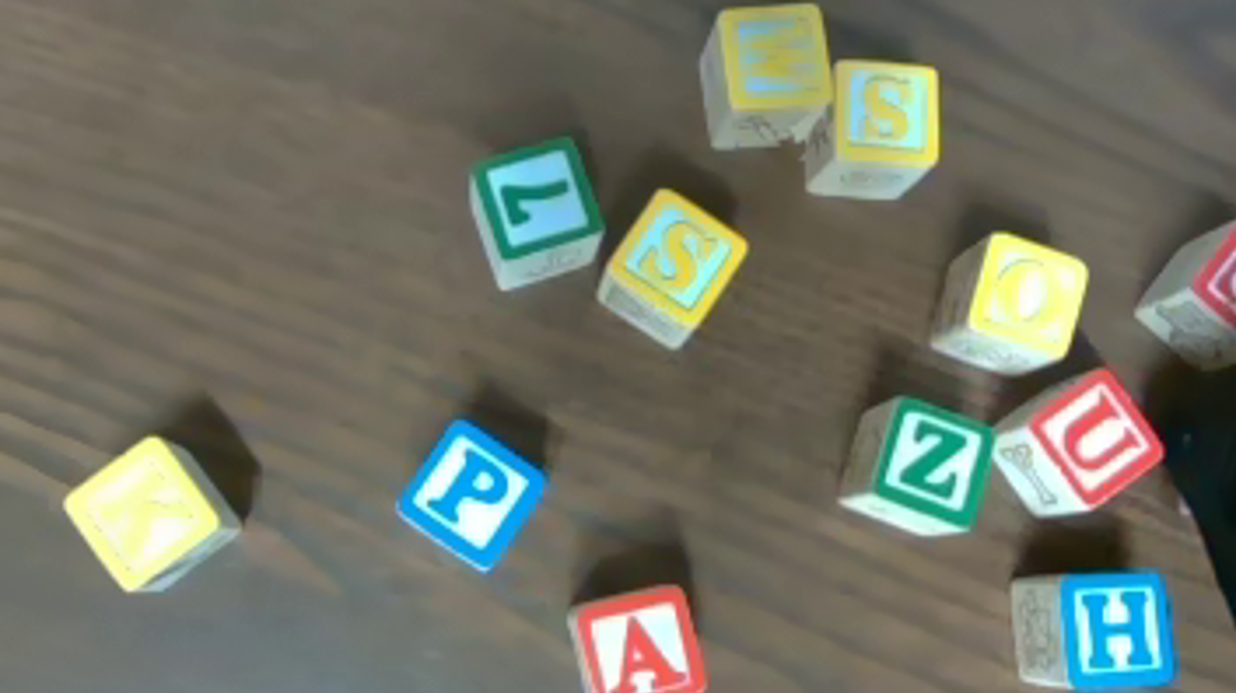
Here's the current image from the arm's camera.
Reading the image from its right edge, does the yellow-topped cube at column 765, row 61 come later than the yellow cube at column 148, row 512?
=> No.
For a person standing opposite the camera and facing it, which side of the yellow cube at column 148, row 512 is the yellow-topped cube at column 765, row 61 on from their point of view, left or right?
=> Left.
